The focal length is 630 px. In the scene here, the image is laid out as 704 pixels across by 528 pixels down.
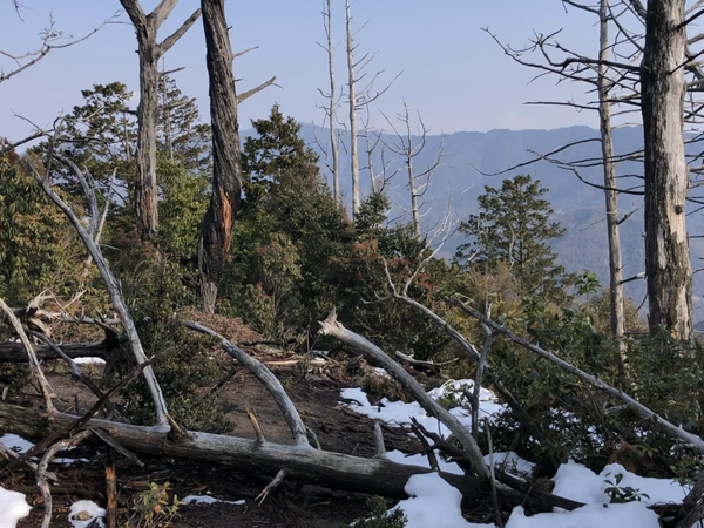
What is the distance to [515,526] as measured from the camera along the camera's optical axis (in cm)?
362

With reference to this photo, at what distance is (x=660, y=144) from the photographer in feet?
17.4

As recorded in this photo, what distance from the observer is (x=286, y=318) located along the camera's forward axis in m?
12.3

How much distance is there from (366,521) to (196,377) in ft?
6.89

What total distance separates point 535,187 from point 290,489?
25.1 metres

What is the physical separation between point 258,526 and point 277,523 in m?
0.12

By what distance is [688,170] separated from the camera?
17.6 ft

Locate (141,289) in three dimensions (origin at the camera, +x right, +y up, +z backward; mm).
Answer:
(-3097, -370, -9241)

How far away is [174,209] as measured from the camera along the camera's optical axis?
16.6 meters

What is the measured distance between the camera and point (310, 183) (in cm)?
1952

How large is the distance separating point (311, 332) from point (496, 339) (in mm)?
4794

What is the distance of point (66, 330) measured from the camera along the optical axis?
21.1 ft

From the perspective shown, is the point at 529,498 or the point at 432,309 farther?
the point at 432,309

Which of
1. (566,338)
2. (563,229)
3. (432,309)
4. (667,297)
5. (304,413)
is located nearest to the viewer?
(566,338)

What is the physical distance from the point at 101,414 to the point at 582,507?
3470 mm

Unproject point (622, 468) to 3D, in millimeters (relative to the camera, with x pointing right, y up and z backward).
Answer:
(1687, -1278, -3964)

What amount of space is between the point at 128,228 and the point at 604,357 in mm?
16176

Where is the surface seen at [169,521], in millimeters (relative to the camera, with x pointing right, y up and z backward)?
(-1072, -1512, -3695)

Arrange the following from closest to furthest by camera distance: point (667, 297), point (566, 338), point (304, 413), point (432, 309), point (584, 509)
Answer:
point (584, 509) < point (566, 338) < point (667, 297) < point (304, 413) < point (432, 309)

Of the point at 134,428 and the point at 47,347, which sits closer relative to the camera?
the point at 134,428

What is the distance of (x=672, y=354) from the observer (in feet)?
14.3

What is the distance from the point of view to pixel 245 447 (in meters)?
4.22
